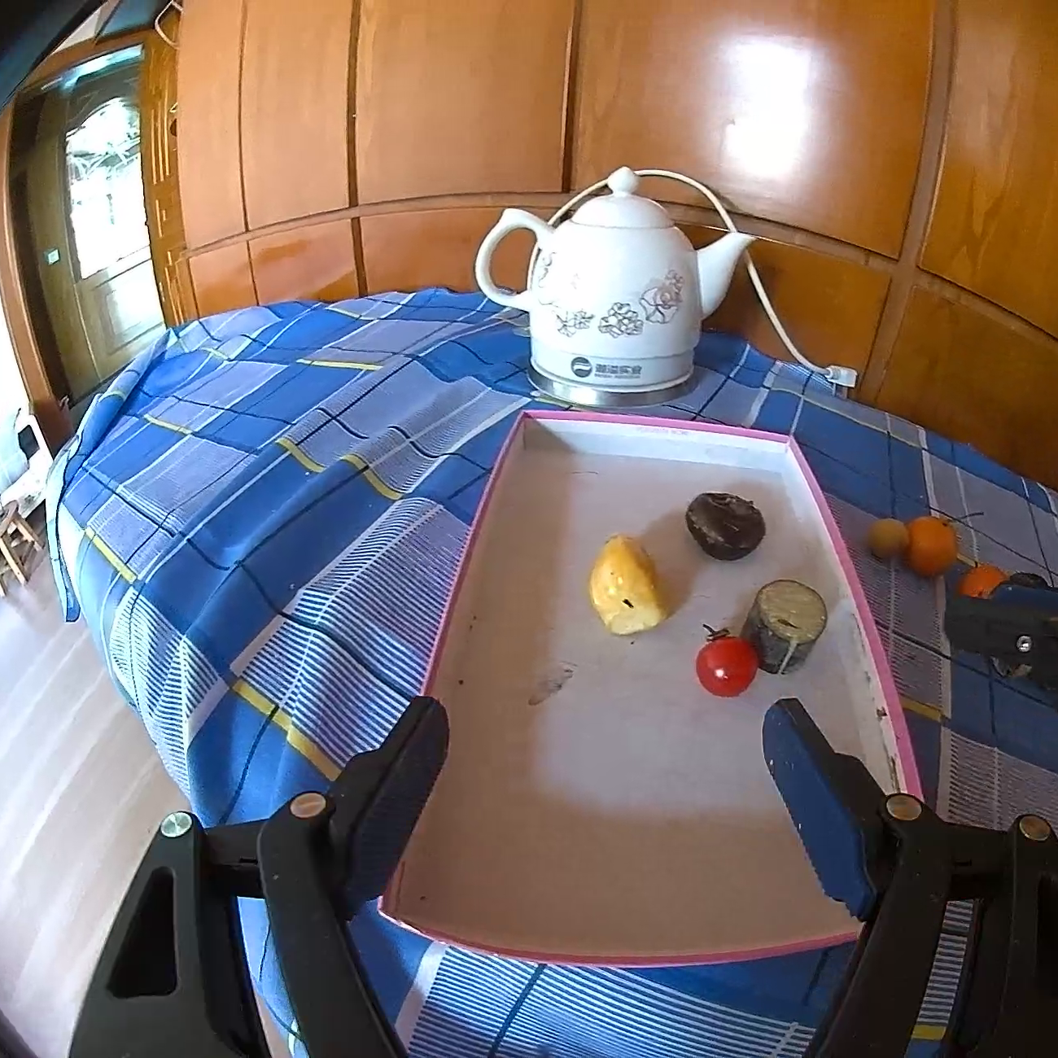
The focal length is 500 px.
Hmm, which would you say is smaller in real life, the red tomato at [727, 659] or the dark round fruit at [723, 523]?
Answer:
the red tomato
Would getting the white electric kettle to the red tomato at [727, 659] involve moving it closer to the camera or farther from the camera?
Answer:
closer
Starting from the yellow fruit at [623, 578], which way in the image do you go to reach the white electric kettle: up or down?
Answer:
up
